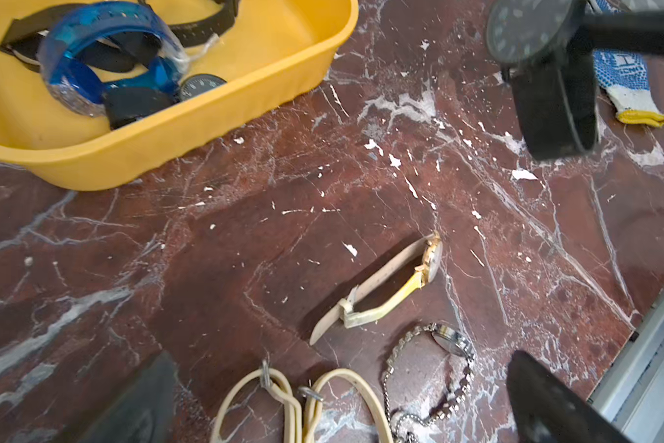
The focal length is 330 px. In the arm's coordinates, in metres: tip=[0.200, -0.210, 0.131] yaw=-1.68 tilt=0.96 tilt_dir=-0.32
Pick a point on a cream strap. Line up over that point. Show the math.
Cream strap: pixel (314, 406)
Where the gripper would land: (286, 363)
Gap right in the picture ≈ 0.015 m
Gap up in the picture ≈ -0.019 m
Picture right, in the arm's axes = (cos(yaw), sin(yaw)) = (cos(-1.68), sin(-1.68)) = (-0.109, -0.994)
Picture up, in the arm's axes = (-sin(yaw), cos(yaw)) = (0.994, -0.109)
Move = gap right · picture right + gap up · picture up = 0.015 · (-0.109, -0.994) + (-0.019) · (0.994, -0.109) = (-0.021, -0.013) m
New position = tip + move = (0.200, -0.210) + (-0.021, -0.013) = (0.179, -0.223) m
Length of the move = √((-0.021)² + (-0.013)²) = 0.025 m
Lined up before the move (within 0.02 m)? 0.025 ≥ 0.02, so no
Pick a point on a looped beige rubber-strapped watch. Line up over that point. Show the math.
Looped beige rubber-strapped watch: pixel (429, 245)
Where the gripper would land: (286, 363)
Gap right in the picture ≈ 0.090 m
Gap up in the picture ≈ 0.069 m
Picture right, in the arm's axes = (cos(yaw), sin(yaw)) = (cos(-1.68), sin(-1.68)) = (-0.109, -0.994)
Picture up, in the arm's axes = (-sin(yaw), cos(yaw)) = (0.994, -0.109)
Move = gap right · picture right + gap up · picture up = 0.090 · (-0.109, -0.994) + 0.069 · (0.994, -0.109) = (0.059, -0.097) m
New position = tip + move = (0.200, -0.210) + (0.059, -0.097) = (0.259, -0.307) m
Length of the move = √(0.059² + (-0.097)²) = 0.114 m
Lined up before the move (within 0.02 m)? 0.114 ≥ 0.02, so no
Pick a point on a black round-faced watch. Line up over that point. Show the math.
Black round-faced watch: pixel (536, 12)
Where the gripper would land: (286, 363)
Gap right in the picture ≈ 0.068 m
Gap up in the picture ≈ 0.119 m
Picture right, in the arm's axes = (cos(yaw), sin(yaw)) = (cos(-1.68), sin(-1.68)) = (-0.109, -0.994)
Picture up, in the arm's axes = (-sin(yaw), cos(yaw)) = (0.994, -0.109)
Move = gap right · picture right + gap up · picture up = 0.068 · (-0.109, -0.994) + 0.119 · (0.994, -0.109) = (0.111, -0.081) m
New position = tip + move = (0.200, -0.210) + (0.111, -0.081) = (0.311, -0.291) m
Length of the move = √(0.111² + (-0.081)²) = 0.137 m
Lined up before the move (within 0.02 m)? 0.137 ≥ 0.02, so no
